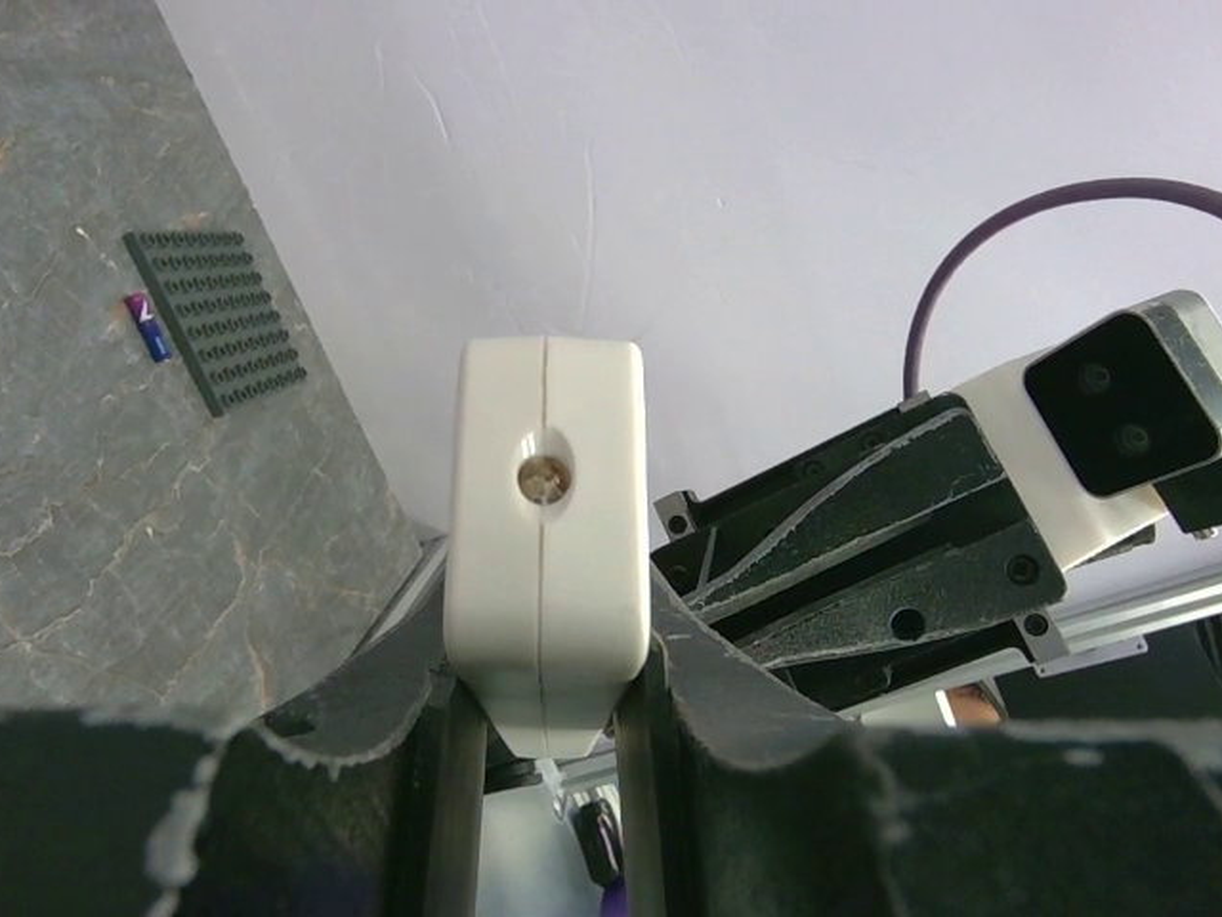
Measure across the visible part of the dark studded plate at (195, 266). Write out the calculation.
True size ≈ 12.4 cm
Opposite edges: (179, 231), (258, 395)
Apparent size = √((258 − 179)² + (395 − 231)²) = 182 px
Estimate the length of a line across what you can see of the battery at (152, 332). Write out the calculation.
True size ≈ 4.5 cm
Opposite edges: (133, 292), (165, 360)
Apparent size = √((165 − 133)² + (360 − 292)²) = 75 px
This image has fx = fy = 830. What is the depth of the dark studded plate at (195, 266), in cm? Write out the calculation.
Distance = focal length × true size ÷ apparent size = 830 × 12.4 ÷ 182 = 56.5 cm
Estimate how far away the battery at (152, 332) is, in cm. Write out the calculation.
Distance = focal length × true size ÷ apparent size = 830 × 4.5 ÷ 75 = 49.8 cm
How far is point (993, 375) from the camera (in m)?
0.233
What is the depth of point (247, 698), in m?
0.480
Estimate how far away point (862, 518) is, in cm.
21.0
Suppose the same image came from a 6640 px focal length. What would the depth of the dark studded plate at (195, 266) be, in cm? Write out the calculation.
Distance = focal length × true size ÷ apparent size = 6640 × 12.4 ÷ 182 = 452.4 cm
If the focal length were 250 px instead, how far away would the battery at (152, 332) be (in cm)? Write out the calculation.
Distance = focal length × true size ÷ apparent size = 250 × 4.5 ÷ 75 = 15.0 cm
